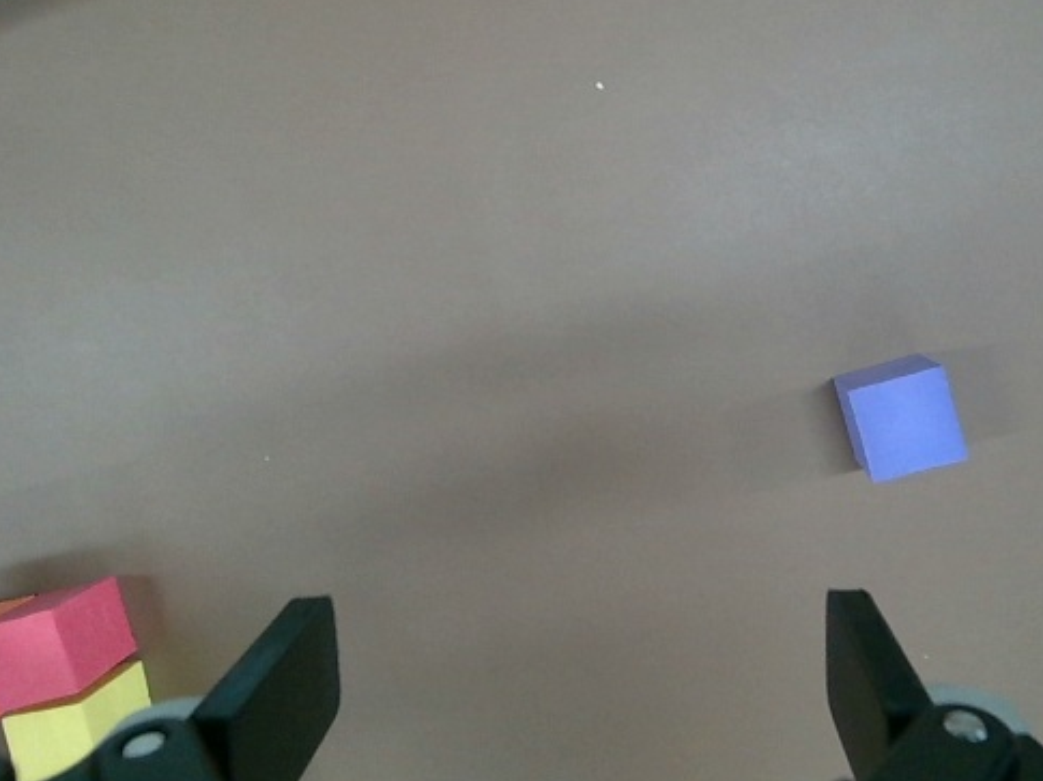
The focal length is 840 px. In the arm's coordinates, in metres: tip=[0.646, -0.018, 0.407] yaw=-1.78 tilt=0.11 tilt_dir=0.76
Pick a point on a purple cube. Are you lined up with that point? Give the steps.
Purple cube: at (897, 403)
Where the gripper would land: (673, 360)
Error right in the picture ≈ 0.139 m
Error up in the picture ≈ -0.021 m
Picture right, in the arm's axes = (cos(yaw), sin(yaw)) = (cos(-1.78), sin(-1.78)) = (-0.208, -0.978)
Picture up, in the arm's axes = (-sin(yaw), cos(yaw)) = (0.978, -0.208)
Move = error right × picture right + error up × picture up = 0.139 × (-0.208, -0.978) + (-0.021) × (0.978, -0.208) = (-0.049, -0.132) m
Goal = tip + move = (0.646, -0.018) + (-0.049, -0.132) = (0.597, -0.150) m
Length of the move = √((-0.049)² + (-0.132)²) = 0.141 m
Lined up (within 0.02 m)? 0.141 ≥ 0.02, so no
